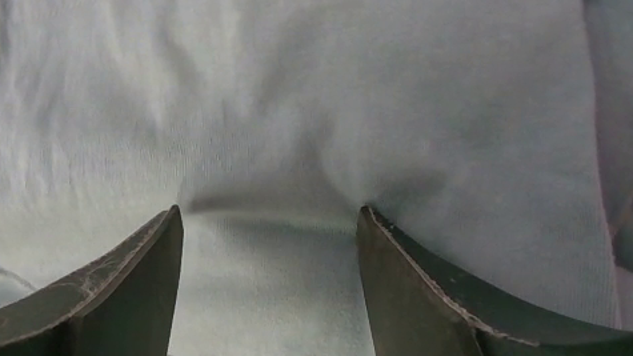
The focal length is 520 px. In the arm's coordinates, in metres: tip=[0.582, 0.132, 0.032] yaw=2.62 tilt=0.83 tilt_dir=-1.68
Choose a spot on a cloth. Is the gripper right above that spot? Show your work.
Cloth: pixel (273, 32)
Where the gripper would land: (286, 213)
Offset right in the image: about -0.004 m
Offset up in the image: about 0.054 m
Image right, in the arm's axes = (cos(yaw), sin(yaw)) = (cos(2.62), sin(2.62)) = (-0.867, 0.498)
Image up, in the arm's axes = (-sin(yaw), cos(yaw)) = (-0.498, -0.867)
Move = offset right * image right + offset up * image up = -0.004 * (-0.867, 0.498) + 0.054 * (-0.498, -0.867) = (-0.023, -0.049) m
Goal = tip + move = (0.582, 0.132) + (-0.023, -0.049) = (0.559, 0.083) m
Distance to move = sqrt((-0.023)^2 + (-0.049)^2) = 0.054 m
Lined up (within 0.02 m)? 0.054 >= 0.02, so no
